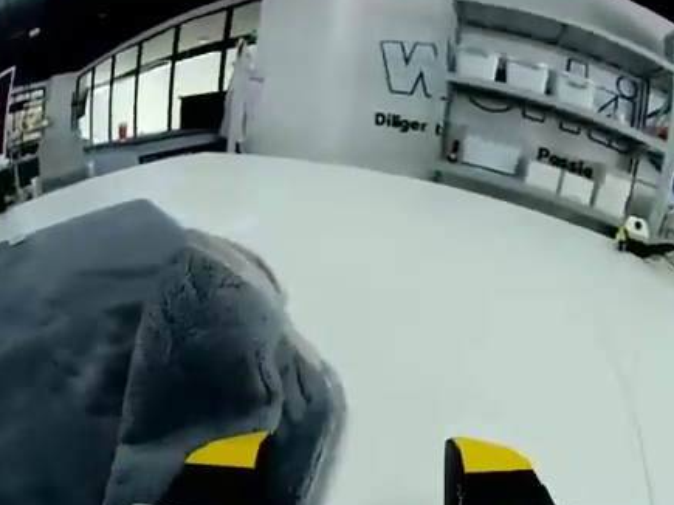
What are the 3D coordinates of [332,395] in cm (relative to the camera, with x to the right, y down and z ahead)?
(-0.3, 7.6, 16.2)

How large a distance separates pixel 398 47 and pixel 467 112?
0.747m

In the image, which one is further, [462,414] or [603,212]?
[603,212]

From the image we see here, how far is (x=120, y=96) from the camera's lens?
13.937 feet

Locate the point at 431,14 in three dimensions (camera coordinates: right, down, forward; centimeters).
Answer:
(69.0, -188.8, 198.5)

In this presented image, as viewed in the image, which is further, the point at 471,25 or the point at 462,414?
the point at 471,25

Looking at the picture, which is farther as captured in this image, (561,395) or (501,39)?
(501,39)

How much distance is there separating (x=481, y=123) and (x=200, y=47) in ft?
11.586

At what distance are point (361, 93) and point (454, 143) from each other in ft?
2.934

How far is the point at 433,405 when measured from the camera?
173 mm

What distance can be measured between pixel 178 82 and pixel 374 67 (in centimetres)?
294.4

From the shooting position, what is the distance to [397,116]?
2.400 metres

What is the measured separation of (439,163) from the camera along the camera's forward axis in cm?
194.6

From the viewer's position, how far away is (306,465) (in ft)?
0.401

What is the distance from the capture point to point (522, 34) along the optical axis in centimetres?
169.8

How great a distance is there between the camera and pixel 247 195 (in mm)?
564

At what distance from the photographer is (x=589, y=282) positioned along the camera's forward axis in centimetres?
36.8
